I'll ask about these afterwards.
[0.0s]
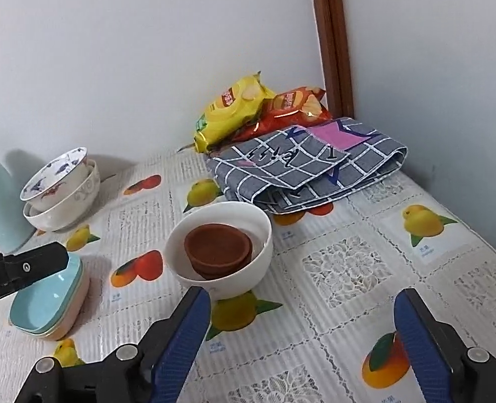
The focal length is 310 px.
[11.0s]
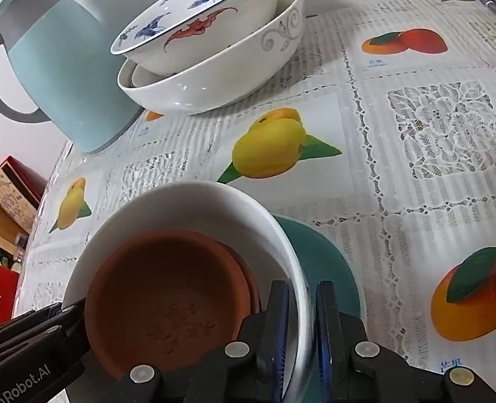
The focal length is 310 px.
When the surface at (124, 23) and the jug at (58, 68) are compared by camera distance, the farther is the surface at (124, 23).
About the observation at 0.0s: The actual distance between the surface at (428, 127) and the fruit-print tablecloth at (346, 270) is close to 36 cm.
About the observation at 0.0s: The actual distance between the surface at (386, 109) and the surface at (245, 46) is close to 35 cm.
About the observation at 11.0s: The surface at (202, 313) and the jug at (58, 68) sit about 31 cm from each other.
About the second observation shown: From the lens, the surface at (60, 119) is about 32 cm away.
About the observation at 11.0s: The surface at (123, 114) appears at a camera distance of 34 cm.
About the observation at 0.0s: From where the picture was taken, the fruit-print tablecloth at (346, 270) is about 31 cm away.
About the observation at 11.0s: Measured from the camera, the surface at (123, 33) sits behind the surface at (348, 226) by 11 cm.
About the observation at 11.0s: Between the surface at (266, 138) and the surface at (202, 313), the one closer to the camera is the surface at (202, 313).
